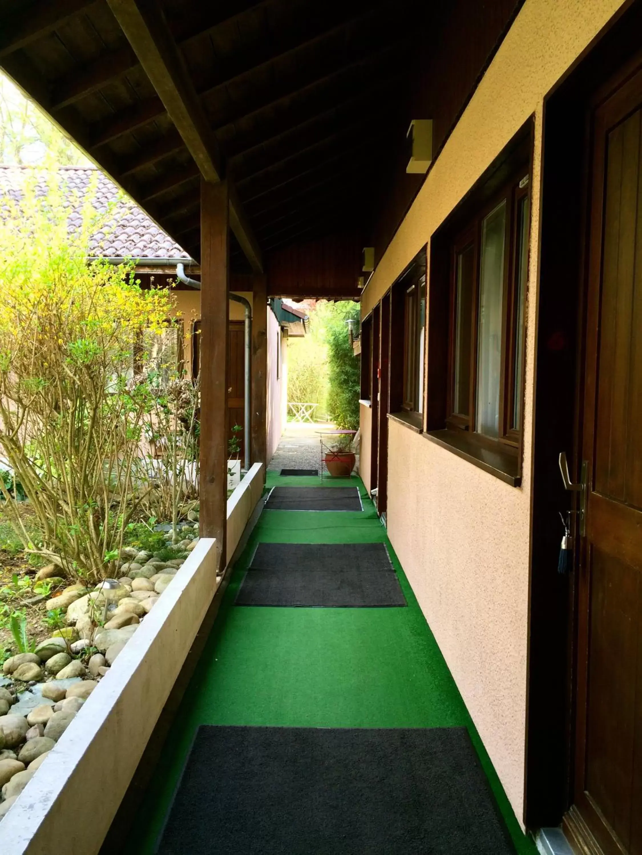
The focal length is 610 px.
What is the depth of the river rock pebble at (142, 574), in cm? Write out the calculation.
Edges: (131, 572), (156, 572)
Actual span: about 15.9 cm
Span in pixels = 156 - 131 = 25 px
Distance = focal length * actual span / span in pixels = 610 * 15.9 / 25 = 388.0 cm
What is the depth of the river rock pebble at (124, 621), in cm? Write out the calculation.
Edges: (104, 626), (138, 616)
Actual span: about 17.7 cm
Span in pixels = sqrt((138 - 104)^2 + (626 - 616)^2) = 35 px
Distance = focal length * actual span / span in pixels = 610 * 17.7 / 35 = 308.5 cm
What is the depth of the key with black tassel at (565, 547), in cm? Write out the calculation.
Edges: (567, 512), (564, 574)
Actual span: about 17.2 cm
Span in pixels = sqrt((567 - 564)^2 + (574 - 512)^2) = 62 px
Distance = focal length * actual span / span in pixels = 610 * 17.2 / 62 = 169.2 cm
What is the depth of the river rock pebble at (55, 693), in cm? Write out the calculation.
Edges: (42, 686), (65, 697)
Actual span: about 10.4 cm
Span in pixels = sqrt((65 - 42)^2 + (697 - 686)^2) = 25 px
Distance = focal length * actual span / span in pixels = 610 * 10.4 / 25 = 253.8 cm
